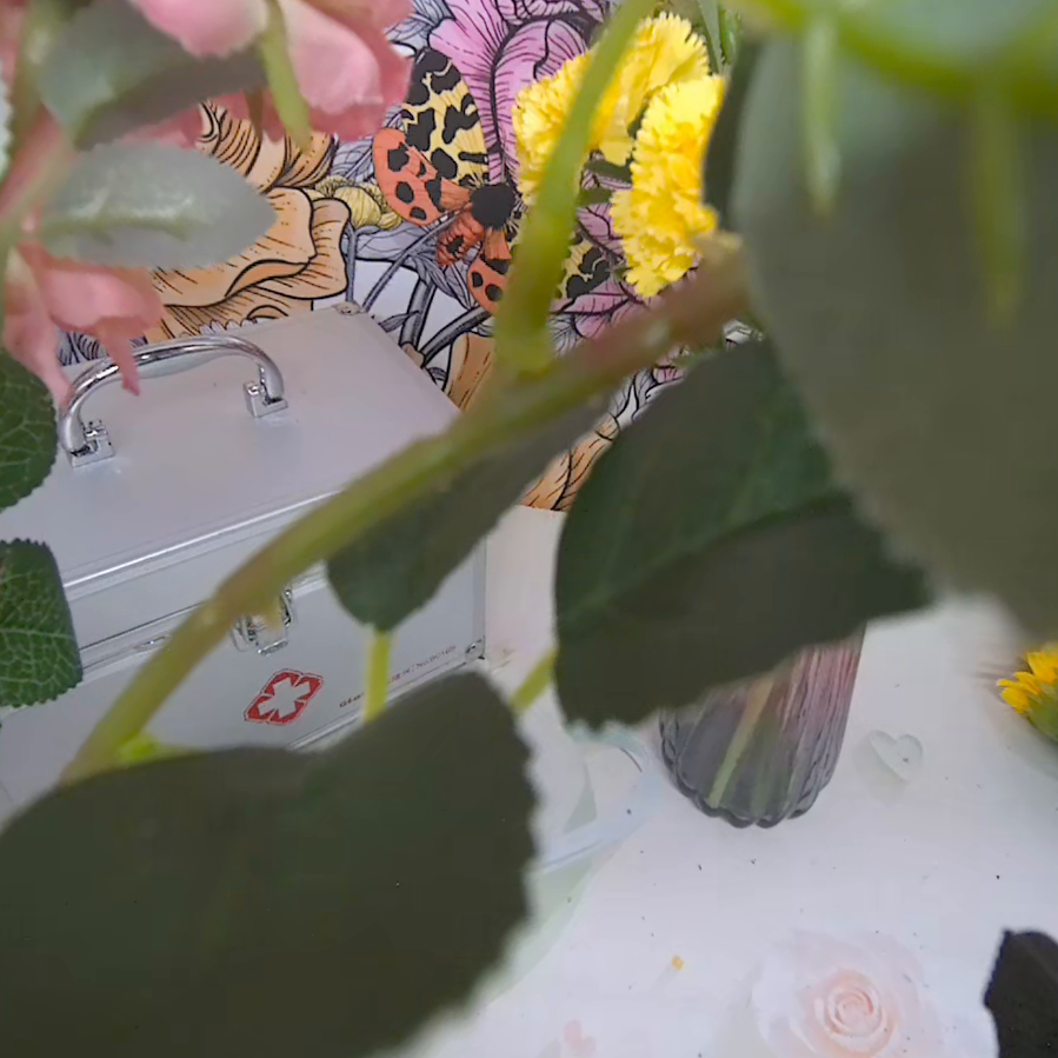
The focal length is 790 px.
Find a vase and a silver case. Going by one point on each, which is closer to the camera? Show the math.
Vase: pixel (747, 747), depth: about 41.0 cm
Silver case: pixel (151, 521), depth: about 33.8 cm
Depths: 33.8 < 41.0
Closer to the camera: silver case
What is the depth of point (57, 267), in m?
0.104
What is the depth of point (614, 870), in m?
0.423
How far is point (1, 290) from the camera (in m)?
0.102
